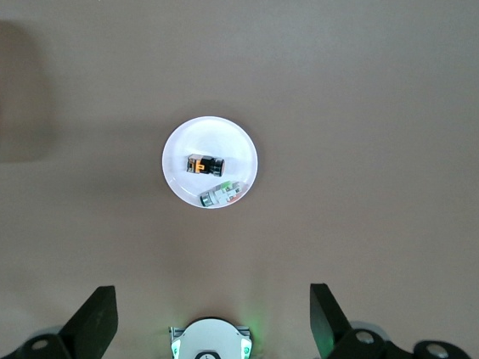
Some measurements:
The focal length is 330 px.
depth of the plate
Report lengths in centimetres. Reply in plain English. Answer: Approximately 63.0 centimeters.
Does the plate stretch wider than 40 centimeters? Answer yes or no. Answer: no
